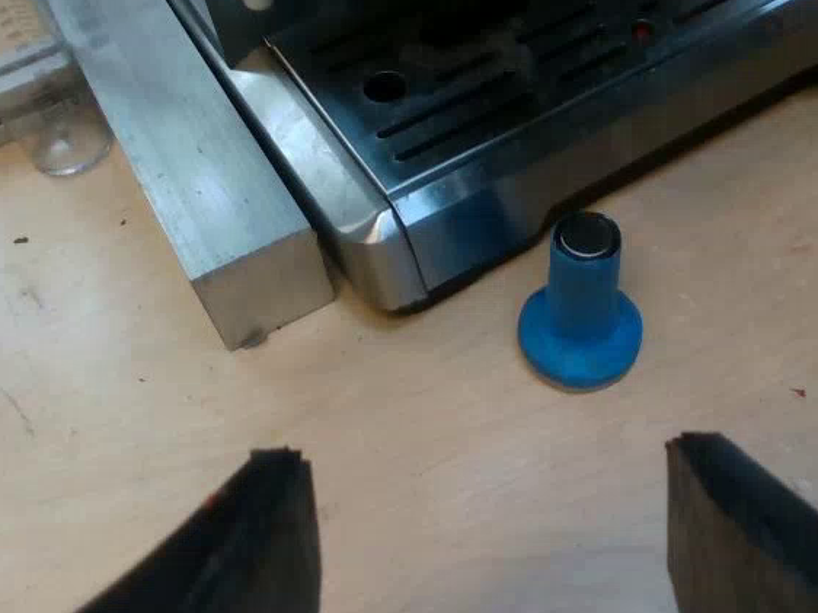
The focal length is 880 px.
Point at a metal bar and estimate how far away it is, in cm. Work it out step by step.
Location: (182, 159)
Opposite edges: (123, 150), (226, 95)
Apparent size = sqrt((226 - 123)^2 + (150 - 95)^2) = 117 px
Real size ≈ 5.0 cm
Distance from the camera = focal length * real size / apparent size = 880 * 5.0 / 117 = 37.6 cm
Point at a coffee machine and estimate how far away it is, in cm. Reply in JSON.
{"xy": [472, 203], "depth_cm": 35.2}
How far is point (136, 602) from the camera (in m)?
0.080
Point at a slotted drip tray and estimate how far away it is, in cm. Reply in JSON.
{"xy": [574, 72], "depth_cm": 37.8}
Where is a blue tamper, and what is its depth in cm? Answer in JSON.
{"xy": [582, 305], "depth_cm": 32.4}
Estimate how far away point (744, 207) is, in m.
0.402
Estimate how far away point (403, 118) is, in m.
0.368
